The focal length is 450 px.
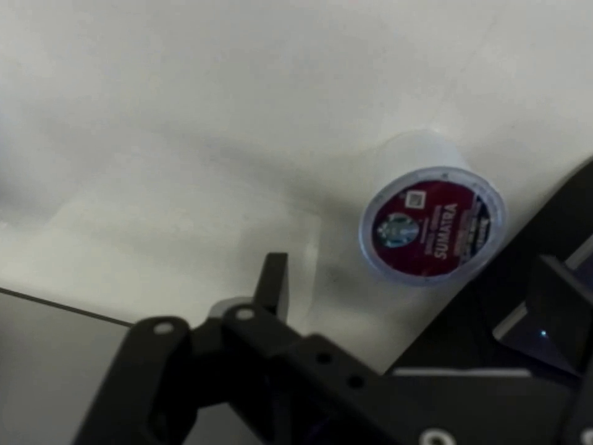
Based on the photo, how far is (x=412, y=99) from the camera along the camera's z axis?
17.6 cm

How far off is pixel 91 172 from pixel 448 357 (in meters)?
0.187

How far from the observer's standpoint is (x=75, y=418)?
211 mm

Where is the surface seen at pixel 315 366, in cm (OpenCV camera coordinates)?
(0.4, 2.8, 8.8)

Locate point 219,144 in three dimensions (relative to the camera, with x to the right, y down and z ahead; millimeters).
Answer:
(-33, -33, 196)

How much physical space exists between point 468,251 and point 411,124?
5.7 cm

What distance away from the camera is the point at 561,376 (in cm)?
19.0

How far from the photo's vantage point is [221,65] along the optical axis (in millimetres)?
177

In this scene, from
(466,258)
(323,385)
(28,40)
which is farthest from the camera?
(28,40)

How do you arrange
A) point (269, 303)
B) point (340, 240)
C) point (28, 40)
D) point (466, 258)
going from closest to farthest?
point (269, 303) → point (466, 258) → point (28, 40) → point (340, 240)

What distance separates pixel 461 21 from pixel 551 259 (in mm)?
88

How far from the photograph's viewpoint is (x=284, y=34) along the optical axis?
16.8 cm

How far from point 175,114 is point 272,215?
6.1cm

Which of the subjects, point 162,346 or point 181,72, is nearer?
point 162,346

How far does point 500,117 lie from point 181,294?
18.1cm

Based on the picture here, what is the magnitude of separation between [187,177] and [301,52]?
0.076m

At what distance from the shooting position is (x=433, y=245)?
0.159 m

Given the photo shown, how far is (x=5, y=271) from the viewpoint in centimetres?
25.4

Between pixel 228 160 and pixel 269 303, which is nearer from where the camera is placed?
pixel 269 303

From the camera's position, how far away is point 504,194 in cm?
19.5

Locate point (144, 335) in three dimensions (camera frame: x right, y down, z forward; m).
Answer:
(-0.035, 0.026, 0.107)

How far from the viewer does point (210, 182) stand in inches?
8.17

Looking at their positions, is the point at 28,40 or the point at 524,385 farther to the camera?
the point at 28,40
